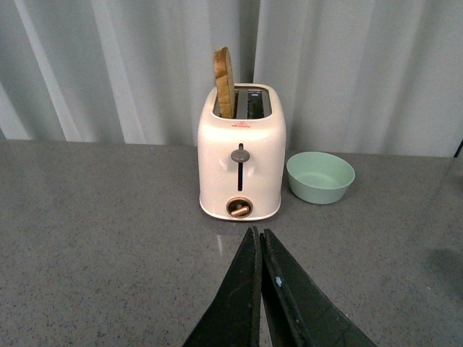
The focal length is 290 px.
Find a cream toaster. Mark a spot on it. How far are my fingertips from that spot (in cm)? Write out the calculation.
Where the fingertips would meet: pixel (256, 238), depth ≈ 10.2 cm
Cream toaster: pixel (240, 148), depth ≈ 38.0 cm
Ahead = object depth - fingertip depth = 38.0 - 10.2 = 27.8 cm
Right of the fingertips ≈ 0.3 cm
Down from the fingertips ≈ -6.0 cm
Total distance = sqrt(ahead^2 + right^2 + down^2) = sqrt(27.8^2 + 0.3^2 + (-6.0)^2) = 28.4 cm
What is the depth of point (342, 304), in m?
0.349
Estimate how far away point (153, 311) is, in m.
0.339
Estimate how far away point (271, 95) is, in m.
0.512
